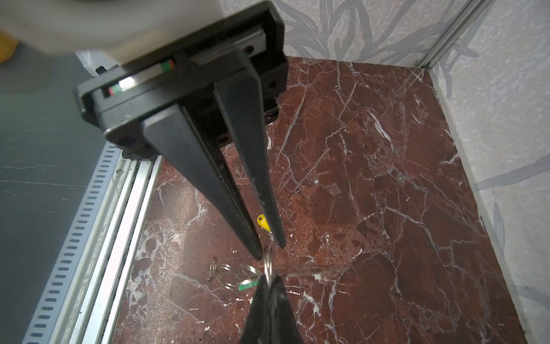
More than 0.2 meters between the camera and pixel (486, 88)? yes
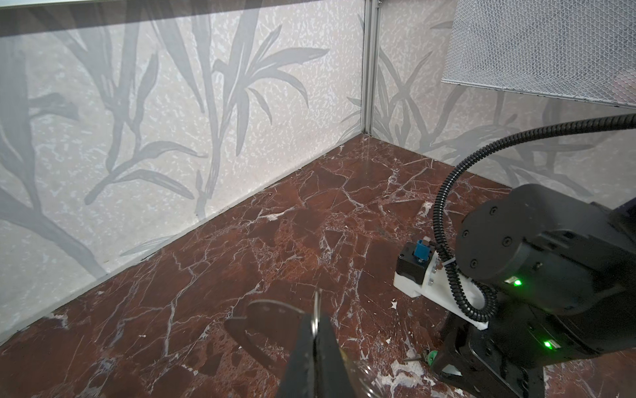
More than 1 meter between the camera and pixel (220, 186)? no
